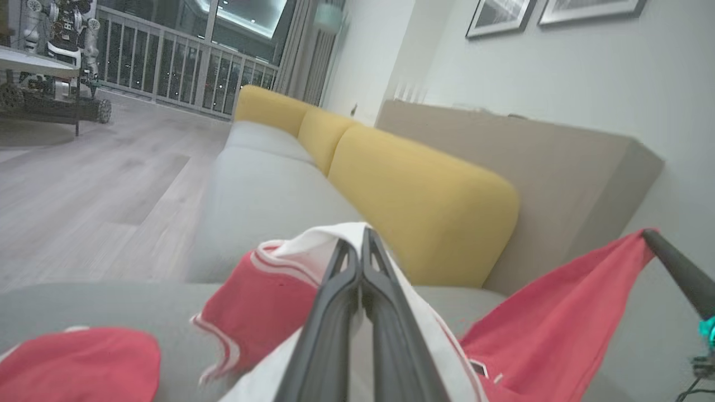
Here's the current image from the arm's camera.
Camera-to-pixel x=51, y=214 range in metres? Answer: 1.00
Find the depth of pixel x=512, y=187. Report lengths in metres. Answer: 0.84
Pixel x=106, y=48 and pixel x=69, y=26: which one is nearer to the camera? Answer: pixel x=69, y=26
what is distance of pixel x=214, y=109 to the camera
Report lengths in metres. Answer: 3.52
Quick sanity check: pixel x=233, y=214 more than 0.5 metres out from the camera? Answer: yes
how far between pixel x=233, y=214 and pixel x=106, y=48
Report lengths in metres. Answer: 3.80
